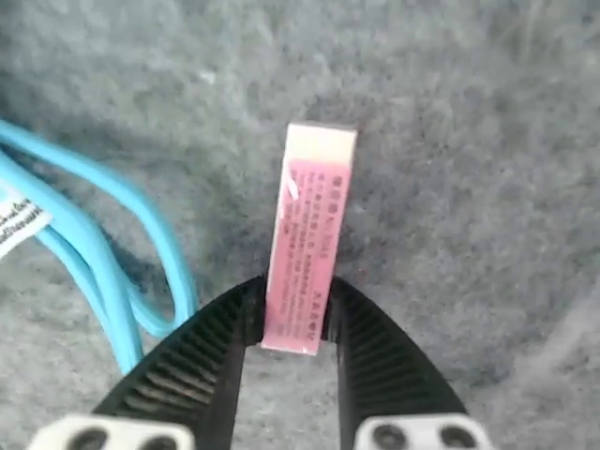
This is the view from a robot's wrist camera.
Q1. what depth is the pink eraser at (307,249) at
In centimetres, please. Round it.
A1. 11

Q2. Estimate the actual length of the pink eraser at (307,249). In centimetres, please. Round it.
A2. 6

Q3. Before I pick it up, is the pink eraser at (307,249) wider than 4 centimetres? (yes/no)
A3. no

